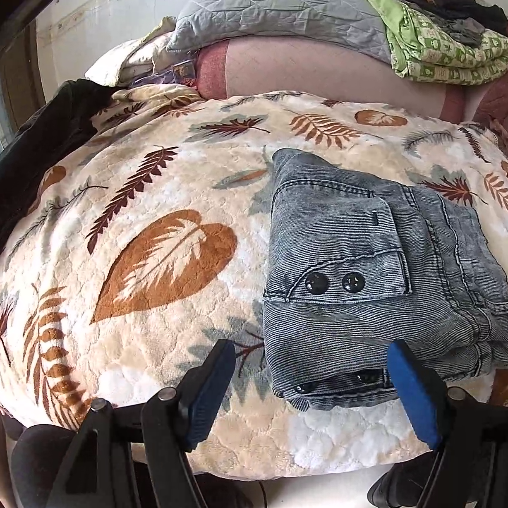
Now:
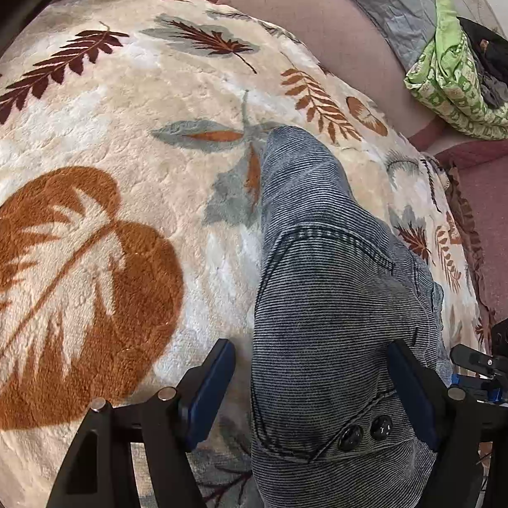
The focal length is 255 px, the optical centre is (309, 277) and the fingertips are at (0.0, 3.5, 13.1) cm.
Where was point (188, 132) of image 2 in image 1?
[232, 180]
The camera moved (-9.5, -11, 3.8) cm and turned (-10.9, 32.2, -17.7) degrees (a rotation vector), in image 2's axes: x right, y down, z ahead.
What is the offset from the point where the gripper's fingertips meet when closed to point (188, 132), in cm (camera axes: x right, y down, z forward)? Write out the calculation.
Match in image 1: (232, 180)
Lens distortion: significant, but it mostly cancels in the depth
Without the rotation = (232, 180) rotated by (10.9, -32.2, 17.7) degrees = (63, -1)
Shift in y = -1 − 132 = -133 px
Pixels from centre = -1 − 277 = -278 px
Depth = (focal length × move down − pixels from centre × move ahead) ÷ shift = (255 × (-11) − (-278) × 3.8) ÷ (-133) = (-2805 − (-1056.4)) ÷ (-133) = -1748.6 ÷ (-133) = 13.1 cm
Right of the camera ≈ -7.8 cm
Down from the camera ≈ -9.3 cm
Offset = (right, down, depth) − fingertips = (-7.8, -9.3, 13.1) − (0.0, 3.5, 13.1) = (-7.8, -12.8, 0.0) cm
Would the fingertips close on that exact spot? no
